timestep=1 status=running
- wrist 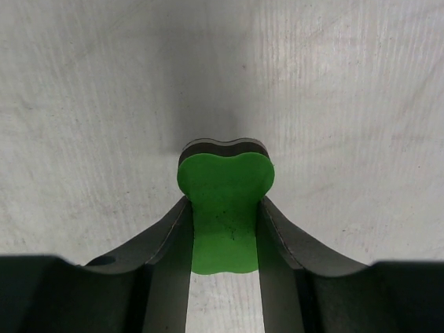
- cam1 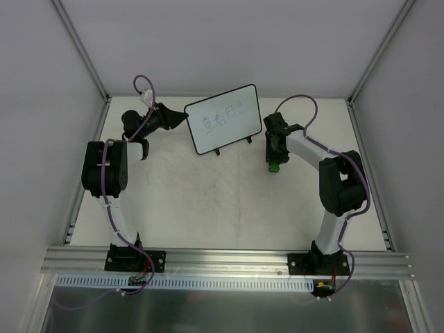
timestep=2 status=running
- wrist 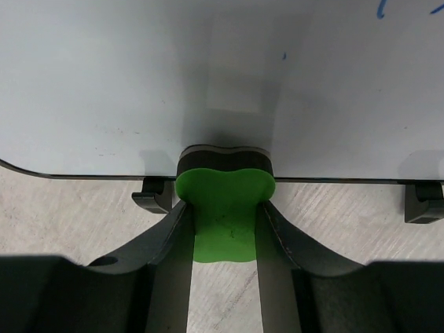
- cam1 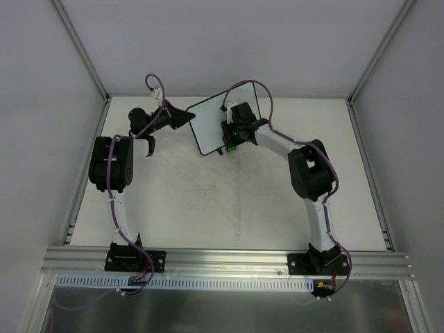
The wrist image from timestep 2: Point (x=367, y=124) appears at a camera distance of 12 cm.
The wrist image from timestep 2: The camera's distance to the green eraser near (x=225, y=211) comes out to 14 cm.
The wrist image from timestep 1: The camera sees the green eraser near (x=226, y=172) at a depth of 14 cm.
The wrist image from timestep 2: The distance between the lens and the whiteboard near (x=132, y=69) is 10 cm.
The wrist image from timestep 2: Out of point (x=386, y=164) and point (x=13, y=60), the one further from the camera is point (x=386, y=164).
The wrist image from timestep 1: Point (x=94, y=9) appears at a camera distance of 14 cm.
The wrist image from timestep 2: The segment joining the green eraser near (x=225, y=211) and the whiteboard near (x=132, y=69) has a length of 7 cm.
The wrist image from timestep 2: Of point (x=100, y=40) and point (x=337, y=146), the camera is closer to point (x=100, y=40).
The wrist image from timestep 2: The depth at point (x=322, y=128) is 12 cm.
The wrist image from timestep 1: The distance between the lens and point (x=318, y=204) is 19 cm.
